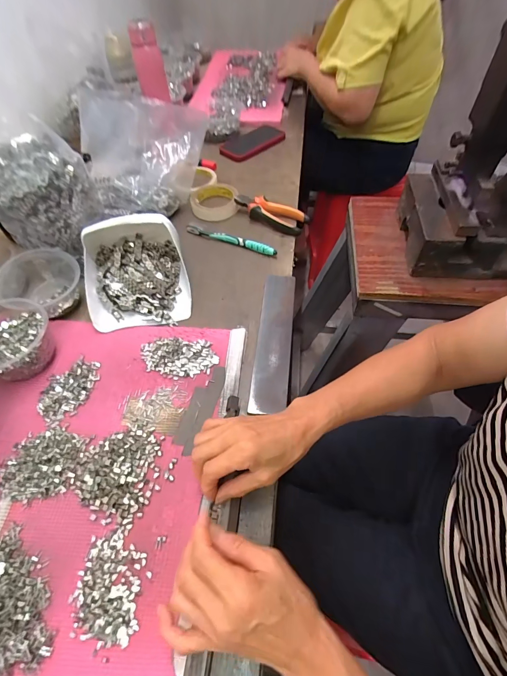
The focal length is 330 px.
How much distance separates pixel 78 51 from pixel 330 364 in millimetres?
907

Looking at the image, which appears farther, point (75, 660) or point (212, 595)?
point (75, 660)

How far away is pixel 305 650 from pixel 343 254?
0.754 metres

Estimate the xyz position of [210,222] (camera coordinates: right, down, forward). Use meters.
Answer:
(-0.085, -0.228, 0.671)

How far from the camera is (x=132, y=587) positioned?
307 millimetres

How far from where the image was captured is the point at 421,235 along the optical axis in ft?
1.818

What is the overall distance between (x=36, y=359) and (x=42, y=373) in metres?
0.027

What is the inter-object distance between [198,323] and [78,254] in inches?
9.24

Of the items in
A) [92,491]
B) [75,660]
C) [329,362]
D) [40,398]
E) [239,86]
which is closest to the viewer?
[75,660]

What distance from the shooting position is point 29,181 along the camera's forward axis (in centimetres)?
47.6

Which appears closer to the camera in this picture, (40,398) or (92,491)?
(92,491)

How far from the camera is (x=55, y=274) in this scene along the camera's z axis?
1.840ft

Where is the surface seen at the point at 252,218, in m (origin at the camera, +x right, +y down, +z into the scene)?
(0.000, -0.229, 0.647)

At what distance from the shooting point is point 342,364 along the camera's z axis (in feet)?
2.402

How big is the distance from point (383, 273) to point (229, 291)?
28.8 centimetres

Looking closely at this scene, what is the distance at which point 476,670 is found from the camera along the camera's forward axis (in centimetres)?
33.5

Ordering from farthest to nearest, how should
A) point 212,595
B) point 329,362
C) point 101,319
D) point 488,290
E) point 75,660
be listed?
point 329,362, point 488,290, point 101,319, point 75,660, point 212,595

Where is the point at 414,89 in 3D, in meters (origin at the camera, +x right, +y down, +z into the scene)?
(0.450, -0.688, 0.943)

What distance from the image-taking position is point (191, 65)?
1.143m

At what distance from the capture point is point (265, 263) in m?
0.588

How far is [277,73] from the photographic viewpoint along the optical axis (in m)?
1.100

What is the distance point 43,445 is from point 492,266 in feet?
2.382

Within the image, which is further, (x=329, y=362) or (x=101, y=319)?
(x=329, y=362)
